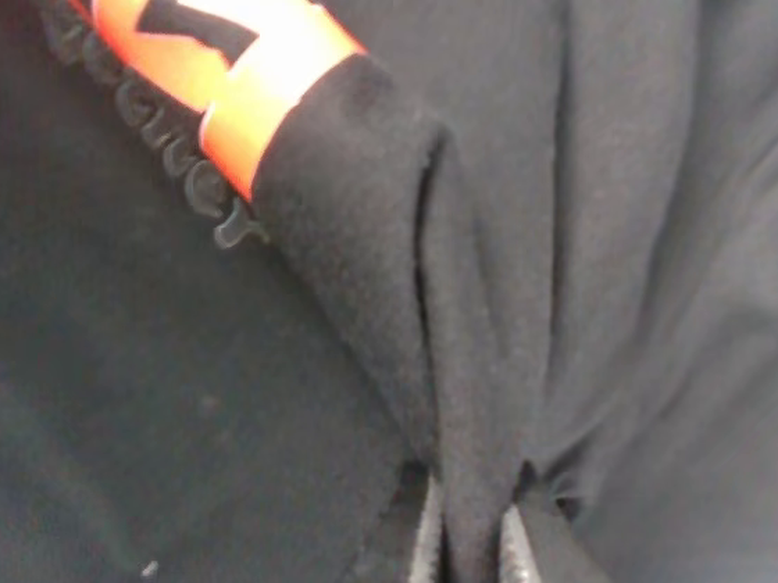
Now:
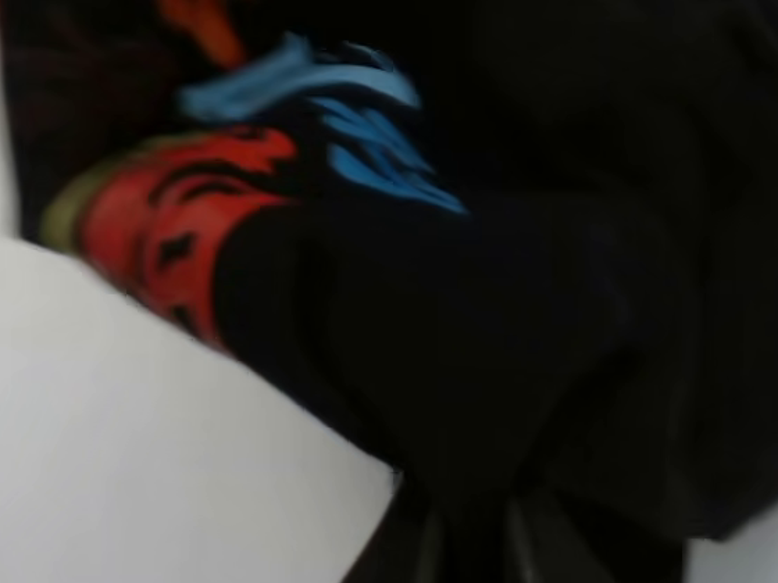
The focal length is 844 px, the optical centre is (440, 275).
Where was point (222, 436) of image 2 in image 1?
out of view
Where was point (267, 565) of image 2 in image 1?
out of view
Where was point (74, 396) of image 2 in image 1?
out of view
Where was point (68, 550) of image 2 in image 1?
out of view
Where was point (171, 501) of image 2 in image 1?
out of view
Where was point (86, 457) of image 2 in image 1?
out of view
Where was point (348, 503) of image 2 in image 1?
out of view
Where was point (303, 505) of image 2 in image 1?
out of view
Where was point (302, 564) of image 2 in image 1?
out of view
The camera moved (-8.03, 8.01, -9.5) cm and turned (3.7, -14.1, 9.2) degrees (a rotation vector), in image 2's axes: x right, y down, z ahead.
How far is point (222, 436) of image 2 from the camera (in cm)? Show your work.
Match in image 1: out of view, so can't triangulate
Depth by eye ≈ 31.4 cm
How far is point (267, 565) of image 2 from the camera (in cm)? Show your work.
Match in image 1: out of view, so can't triangulate
Depth by eye ≈ 31.7 cm
